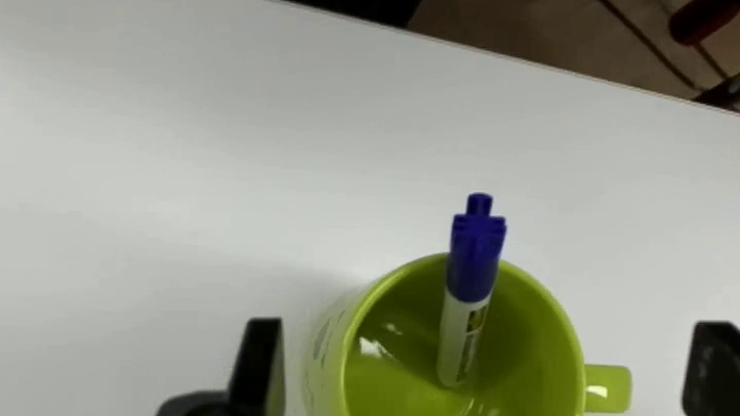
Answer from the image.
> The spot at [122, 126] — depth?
about 327 mm
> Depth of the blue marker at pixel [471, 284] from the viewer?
about 244 mm
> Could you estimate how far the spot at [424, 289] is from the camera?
about 302 mm
